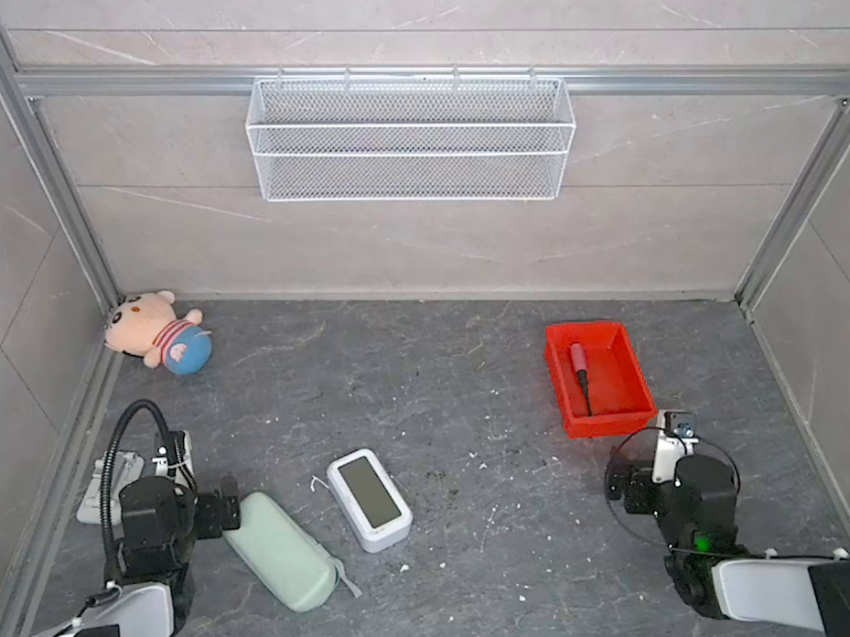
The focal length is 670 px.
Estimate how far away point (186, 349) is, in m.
1.078
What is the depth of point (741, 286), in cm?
126.1
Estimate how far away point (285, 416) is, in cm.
107.0
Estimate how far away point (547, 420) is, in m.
1.068
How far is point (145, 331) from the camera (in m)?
1.087
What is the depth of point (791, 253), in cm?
116.8
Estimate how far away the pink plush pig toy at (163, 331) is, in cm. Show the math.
Real size ≈ 18.4 cm
Edge pixels: (113, 306), (213, 356)
Apparent size = sqrt((213 - 113)^2 + (356 - 306)^2) = 112 px
Distance from the camera = focal length * real size / apparent size = 670 * 18.4 / 112 = 110.1 cm
